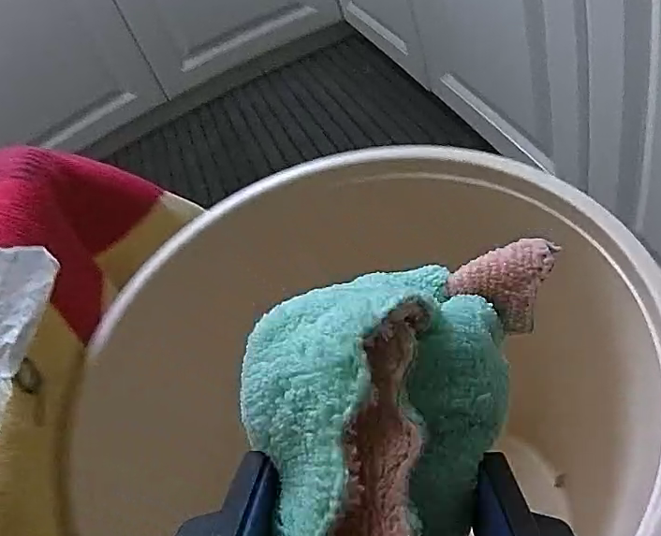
If I drew a straight line from the round cream plastic bin @ column 658, row 334 to the surface at column 608, row 223, how long would it be?
Answer: 5 cm
Give me the direct distance from the surface at column 463, row 231 to the surface at column 613, row 14.
Answer: 31 cm
How much farther off is the surface at column 254, row 192 than the surface at column 608, row 359?
Answer: 6 cm
What is the true 3D distance from the surface at column 608, row 359 to the surface at column 37, row 52?
Answer: 129 cm
What distance is the round cream plastic bin @ column 658, row 334 from the camera at?
Answer: 19 cm
Say the depth of the surface at column 613, row 14.
Answer: 43 cm
What is the true 3D distance from the surface at column 577, row 185 to the surface at column 254, row 192?
Answer: 50 cm
